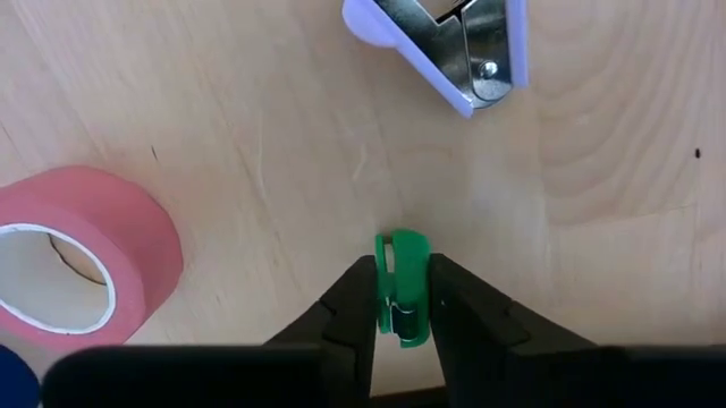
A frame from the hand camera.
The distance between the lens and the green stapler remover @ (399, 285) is 9.9cm.
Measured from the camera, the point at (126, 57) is 11.2cm away.
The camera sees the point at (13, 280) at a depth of 11.9cm.
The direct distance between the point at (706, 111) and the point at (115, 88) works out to 18.4cm.
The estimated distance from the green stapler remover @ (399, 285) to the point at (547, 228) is 6.4cm.
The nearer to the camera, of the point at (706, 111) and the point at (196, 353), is the point at (196, 353).
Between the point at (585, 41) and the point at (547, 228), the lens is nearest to the point at (585, 41).
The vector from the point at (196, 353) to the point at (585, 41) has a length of 12.2cm.
